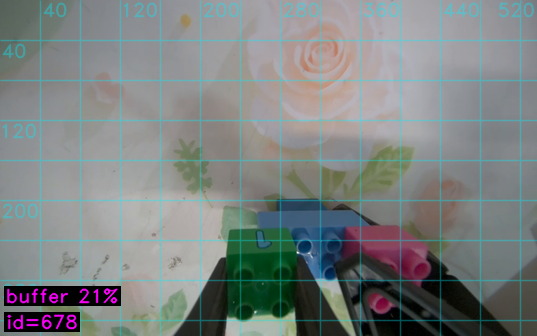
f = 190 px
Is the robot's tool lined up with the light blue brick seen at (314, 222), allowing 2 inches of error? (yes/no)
Yes
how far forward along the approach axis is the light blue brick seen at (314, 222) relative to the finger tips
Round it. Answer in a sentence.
That'd be 1 inch.
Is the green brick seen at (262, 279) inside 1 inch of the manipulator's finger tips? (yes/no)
Yes
